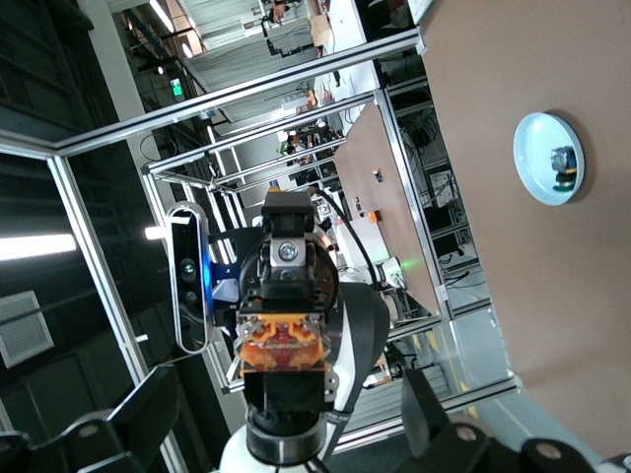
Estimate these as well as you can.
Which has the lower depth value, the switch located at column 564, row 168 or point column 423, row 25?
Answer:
The switch located at column 564, row 168.
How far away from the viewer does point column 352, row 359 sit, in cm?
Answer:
42.8 centimetres.
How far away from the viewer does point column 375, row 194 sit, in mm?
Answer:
2629 millimetres.
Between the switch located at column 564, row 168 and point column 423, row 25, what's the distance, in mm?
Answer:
666 millimetres.
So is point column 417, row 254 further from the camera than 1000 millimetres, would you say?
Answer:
Yes.
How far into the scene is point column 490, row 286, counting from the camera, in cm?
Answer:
122.2 centimetres.
